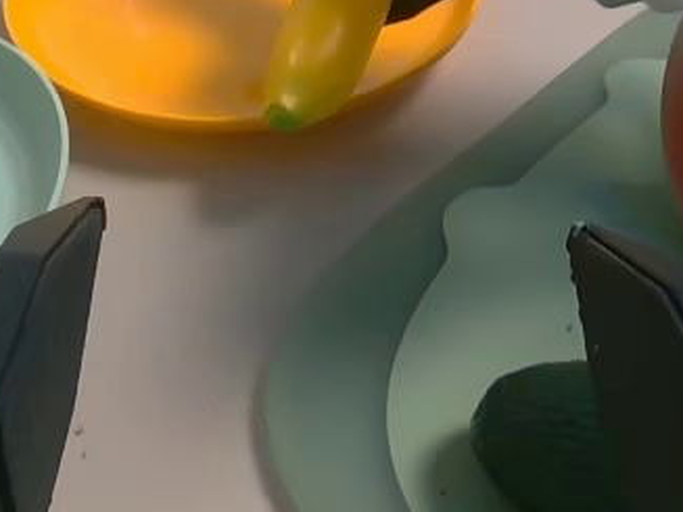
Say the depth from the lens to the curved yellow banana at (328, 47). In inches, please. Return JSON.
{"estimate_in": 11.3}
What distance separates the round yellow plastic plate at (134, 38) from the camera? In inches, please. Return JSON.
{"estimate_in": 13.8}
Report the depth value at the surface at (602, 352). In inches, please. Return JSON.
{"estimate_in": 4.7}
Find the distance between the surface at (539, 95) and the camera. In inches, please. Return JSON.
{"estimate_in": 13.1}
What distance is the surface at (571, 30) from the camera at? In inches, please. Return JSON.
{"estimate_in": 14.1}
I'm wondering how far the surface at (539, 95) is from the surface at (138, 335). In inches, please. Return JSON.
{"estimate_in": 7.2}
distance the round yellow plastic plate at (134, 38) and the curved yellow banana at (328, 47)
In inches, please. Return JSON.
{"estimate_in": 4.3}
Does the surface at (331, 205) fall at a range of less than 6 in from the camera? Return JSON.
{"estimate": false}
